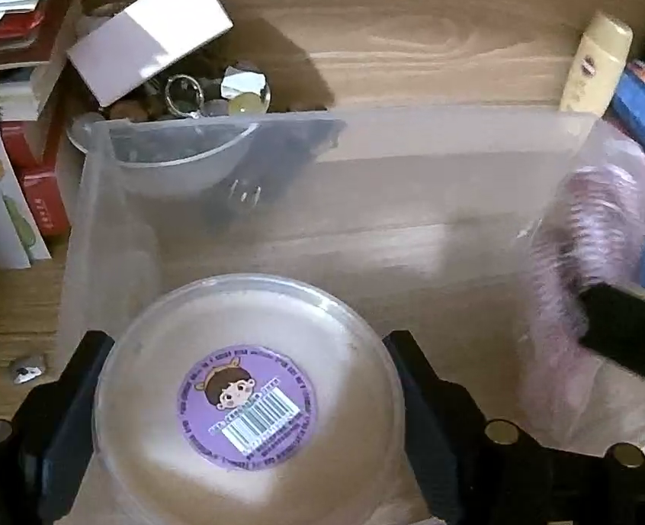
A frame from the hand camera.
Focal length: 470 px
[request] As seen in the photo, which lies farther from the camera: the spot at (270,524) or the spot at (516,61)?
a) the spot at (270,524) b) the spot at (516,61)
[reply] b) the spot at (516,61)
[request] Estimate the camera's range to the spot at (521,449).
a) 2.0 cm b) 7.6 cm c) 14.9 cm d) 3.8 cm
[reply] b) 7.6 cm
[request] Between the spot at (145,144) and the spot at (356,413), what's closest to the camera?
a) the spot at (356,413) b) the spot at (145,144)
[reply] a) the spot at (356,413)
